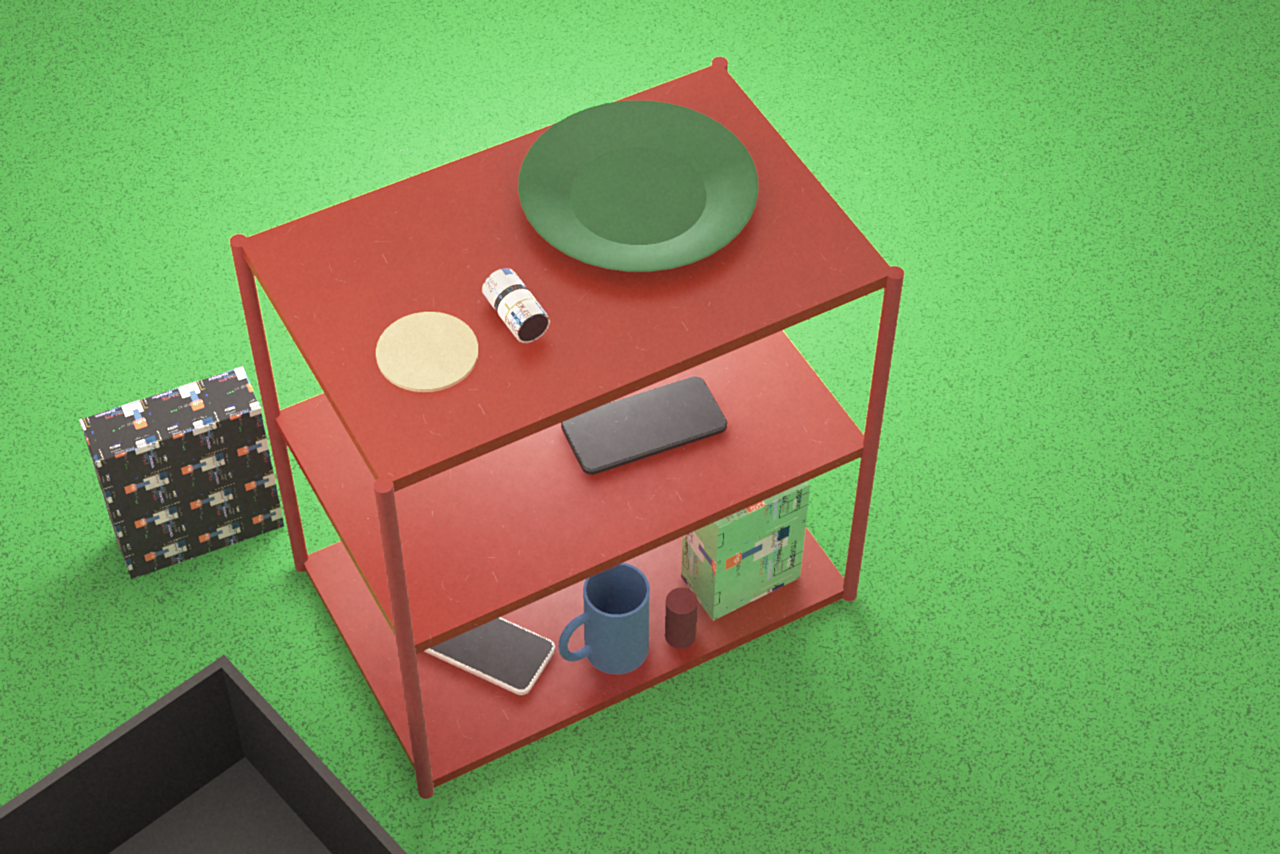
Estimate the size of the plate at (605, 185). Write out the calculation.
Real size ≈ 21.6 cm
Edges: (518, 185), (757, 185)
Size in the image = 757 - 518 = 239 px
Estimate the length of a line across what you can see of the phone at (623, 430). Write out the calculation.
Real size ≈ 15.2 cm
Edges: (571, 448), (715, 401)
Size in the image = √((715 - 571)² + (448 - 401)²) = 151 px
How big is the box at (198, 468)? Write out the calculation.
Real size ≈ 17.4 cm
Edges: (104, 499), (268, 446)
Size in the image = √((268 - 104)² + (499 - 446)²) = 172 px
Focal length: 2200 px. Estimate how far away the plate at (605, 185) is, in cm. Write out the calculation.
Depth = focal length · real size / size in the image = 2200 · 21.6 / 239 = 198.8 cm
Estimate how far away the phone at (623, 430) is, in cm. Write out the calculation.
Depth = focal length · real size / size in the image = 2200 · 15.2 / 151 = 221.5 cm
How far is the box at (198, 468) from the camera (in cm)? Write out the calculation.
Depth = focal length · real size / size in the image = 2200 · 17.4 / 172 = 222.6 cm
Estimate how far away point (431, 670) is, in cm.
226.3
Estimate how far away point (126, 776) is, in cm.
208.2
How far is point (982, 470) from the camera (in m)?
2.448
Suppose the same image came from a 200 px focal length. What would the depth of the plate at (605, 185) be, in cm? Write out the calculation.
Depth = focal length · real size / size in the image = 200 · 21.6 / 239 = 18.1 cm
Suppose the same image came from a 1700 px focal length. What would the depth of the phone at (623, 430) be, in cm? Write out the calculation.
Depth = focal length · real size / size in the image = 1700 · 15.2 / 151 = 171.1 cm
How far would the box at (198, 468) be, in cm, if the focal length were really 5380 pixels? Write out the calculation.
Depth = focal length · real size / size in the image = 5380 · 17.4 / 172 = 544.3 cm
